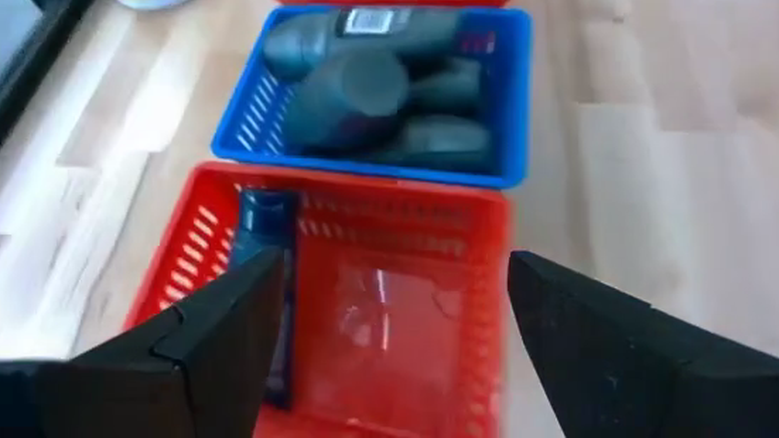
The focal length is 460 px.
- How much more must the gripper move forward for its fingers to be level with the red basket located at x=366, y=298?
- Still 11 cm.
